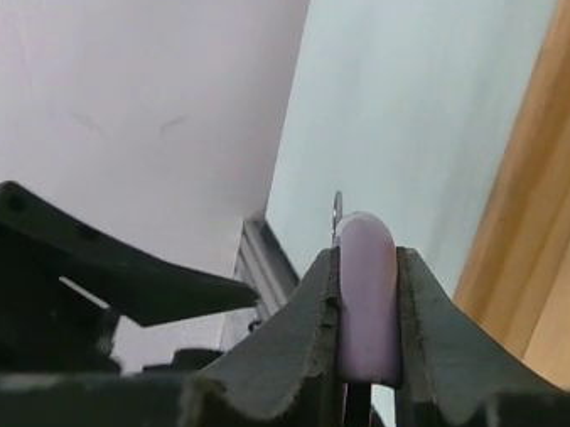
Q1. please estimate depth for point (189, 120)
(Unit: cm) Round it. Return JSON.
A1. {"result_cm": 82}

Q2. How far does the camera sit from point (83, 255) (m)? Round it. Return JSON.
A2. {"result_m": 0.31}

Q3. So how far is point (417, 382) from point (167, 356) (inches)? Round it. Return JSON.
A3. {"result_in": 36}

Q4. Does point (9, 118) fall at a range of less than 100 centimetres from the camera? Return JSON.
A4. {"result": true}

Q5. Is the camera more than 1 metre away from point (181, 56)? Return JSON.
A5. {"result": false}

